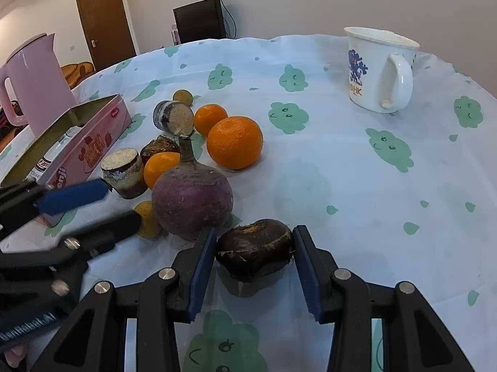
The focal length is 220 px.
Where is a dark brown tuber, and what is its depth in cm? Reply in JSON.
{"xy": [255, 249], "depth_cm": 10.0}
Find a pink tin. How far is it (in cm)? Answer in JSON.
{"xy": [79, 145], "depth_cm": 19.6}
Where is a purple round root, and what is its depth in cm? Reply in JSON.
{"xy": [192, 199], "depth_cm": 11.7}
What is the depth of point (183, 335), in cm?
9.7
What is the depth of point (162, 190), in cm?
12.0
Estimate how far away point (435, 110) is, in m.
0.212
